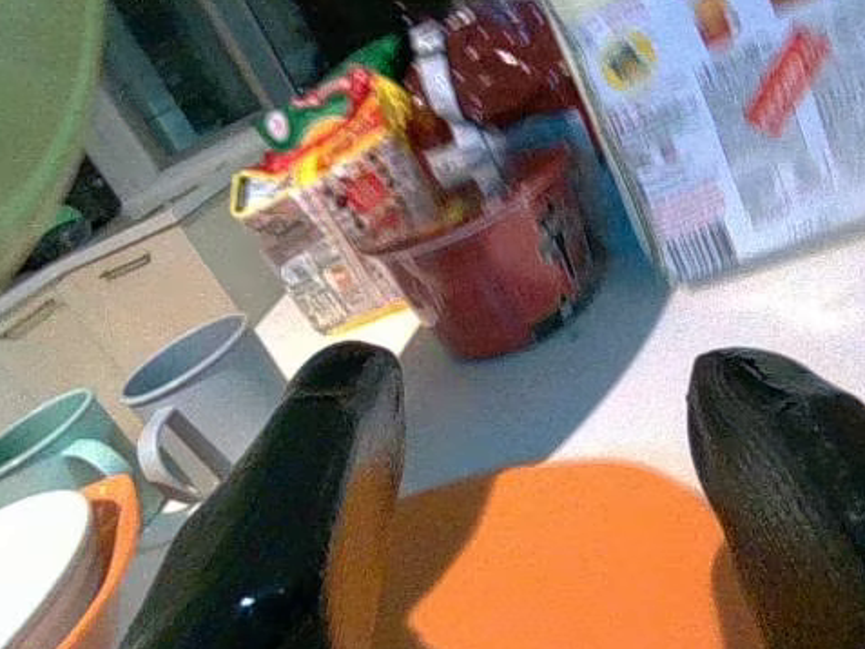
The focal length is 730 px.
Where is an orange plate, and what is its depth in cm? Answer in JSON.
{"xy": [566, 617], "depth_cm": 22.0}
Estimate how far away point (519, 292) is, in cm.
38.4
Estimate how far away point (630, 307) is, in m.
0.39
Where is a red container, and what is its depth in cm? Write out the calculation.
Pixel: (497, 281)
Endpoints: (423, 318), (579, 214)
Size in pixels = √((579 - 423)² + (318 - 214)²) = 187 px
Physical size ≈ 10.3 cm
Distance from the camera = focal length × physical size / size in pixels = 730 × 10.3 / 187 = 40.2 cm
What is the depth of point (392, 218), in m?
0.50
